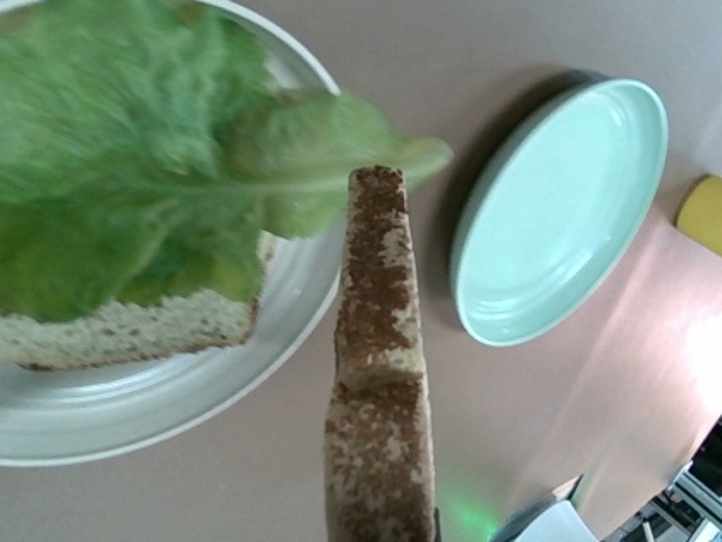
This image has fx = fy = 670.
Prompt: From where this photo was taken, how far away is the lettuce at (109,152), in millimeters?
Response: 230 mm.

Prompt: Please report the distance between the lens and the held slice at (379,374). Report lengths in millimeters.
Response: 128 mm.

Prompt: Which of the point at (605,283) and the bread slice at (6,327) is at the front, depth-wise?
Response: The bread slice at (6,327).

